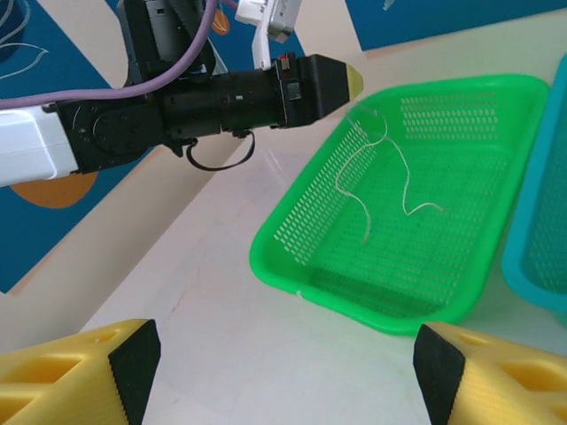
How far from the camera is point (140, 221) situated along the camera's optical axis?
2.579 feet

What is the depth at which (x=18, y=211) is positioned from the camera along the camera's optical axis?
0.614m

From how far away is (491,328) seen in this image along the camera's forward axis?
1.113 feet

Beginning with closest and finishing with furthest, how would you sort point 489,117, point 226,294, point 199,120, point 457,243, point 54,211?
point 199,120, point 457,243, point 489,117, point 226,294, point 54,211

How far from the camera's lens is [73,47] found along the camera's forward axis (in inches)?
25.47

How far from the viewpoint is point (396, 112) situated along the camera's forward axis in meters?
0.550

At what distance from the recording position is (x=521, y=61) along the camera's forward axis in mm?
491

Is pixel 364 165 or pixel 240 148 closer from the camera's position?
pixel 364 165

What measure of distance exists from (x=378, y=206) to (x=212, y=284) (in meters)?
0.295

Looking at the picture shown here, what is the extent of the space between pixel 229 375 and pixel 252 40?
65.2 cm

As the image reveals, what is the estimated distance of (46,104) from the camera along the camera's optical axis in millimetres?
258

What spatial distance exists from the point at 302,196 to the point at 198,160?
1.559ft

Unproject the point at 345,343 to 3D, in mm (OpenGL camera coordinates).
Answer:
(74, -150, -399)

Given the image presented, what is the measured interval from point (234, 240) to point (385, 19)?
446 millimetres

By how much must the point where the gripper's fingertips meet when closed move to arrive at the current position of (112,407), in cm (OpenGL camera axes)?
(-3.7, -0.7, 2.2)

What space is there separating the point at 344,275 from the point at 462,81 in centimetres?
31.0

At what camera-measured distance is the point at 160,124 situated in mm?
292

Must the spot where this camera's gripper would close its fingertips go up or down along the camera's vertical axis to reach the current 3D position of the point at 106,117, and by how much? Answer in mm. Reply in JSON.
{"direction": "up", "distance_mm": 108}

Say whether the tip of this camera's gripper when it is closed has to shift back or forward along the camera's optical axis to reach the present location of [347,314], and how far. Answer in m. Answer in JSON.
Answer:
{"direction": "forward", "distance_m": 0.221}

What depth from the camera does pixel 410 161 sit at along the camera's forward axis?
54.5 centimetres

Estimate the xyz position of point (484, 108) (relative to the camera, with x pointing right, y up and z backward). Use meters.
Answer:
(0.274, 0.141, -0.466)

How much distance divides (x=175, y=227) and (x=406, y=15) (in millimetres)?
587

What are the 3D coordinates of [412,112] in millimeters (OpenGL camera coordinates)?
(202, 154, -535)

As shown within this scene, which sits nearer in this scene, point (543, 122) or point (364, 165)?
point (543, 122)

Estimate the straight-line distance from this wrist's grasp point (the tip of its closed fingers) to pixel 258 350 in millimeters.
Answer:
383

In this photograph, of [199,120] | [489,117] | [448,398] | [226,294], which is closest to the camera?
[448,398]
